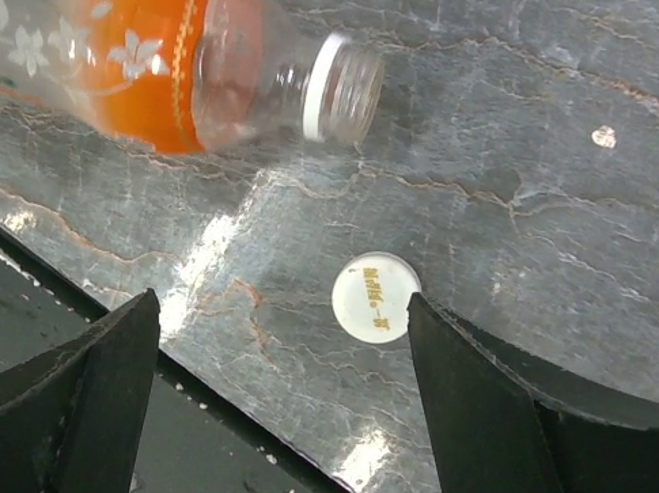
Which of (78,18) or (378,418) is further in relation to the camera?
(378,418)

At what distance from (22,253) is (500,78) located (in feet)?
0.64

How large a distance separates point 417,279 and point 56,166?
0.15 m

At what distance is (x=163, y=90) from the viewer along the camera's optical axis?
0.445 ft

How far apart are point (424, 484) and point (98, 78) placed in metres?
0.17

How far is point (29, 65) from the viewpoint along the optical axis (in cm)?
14.3

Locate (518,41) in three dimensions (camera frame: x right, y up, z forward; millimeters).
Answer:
(62, 68, 178)

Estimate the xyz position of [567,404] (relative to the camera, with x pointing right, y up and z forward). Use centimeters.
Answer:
(3.3, -2.2, 7.7)

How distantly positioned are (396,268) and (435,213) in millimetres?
25

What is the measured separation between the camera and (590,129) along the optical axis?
17.7cm

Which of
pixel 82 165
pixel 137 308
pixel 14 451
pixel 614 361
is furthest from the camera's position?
pixel 82 165

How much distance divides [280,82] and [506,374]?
0.10 meters

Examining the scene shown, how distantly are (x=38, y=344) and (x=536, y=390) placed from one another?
196 mm

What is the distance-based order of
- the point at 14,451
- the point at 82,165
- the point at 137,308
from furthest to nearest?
the point at 82,165, the point at 137,308, the point at 14,451

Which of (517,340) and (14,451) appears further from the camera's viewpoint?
(517,340)

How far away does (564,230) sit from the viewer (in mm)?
180

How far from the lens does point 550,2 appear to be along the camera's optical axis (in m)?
0.18

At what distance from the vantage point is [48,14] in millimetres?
135

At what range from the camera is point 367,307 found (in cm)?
17.8

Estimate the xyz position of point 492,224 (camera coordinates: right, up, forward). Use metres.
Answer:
(0.055, 0.007, 0.183)

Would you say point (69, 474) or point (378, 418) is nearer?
point (69, 474)

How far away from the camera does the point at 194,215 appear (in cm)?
19.8

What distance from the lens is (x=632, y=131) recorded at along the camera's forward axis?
175 mm
